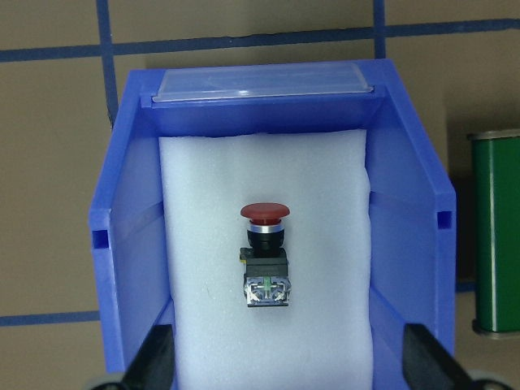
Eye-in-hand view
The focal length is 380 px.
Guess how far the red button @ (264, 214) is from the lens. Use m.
Around 0.282 m.

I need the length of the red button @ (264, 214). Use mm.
Around 35 mm.

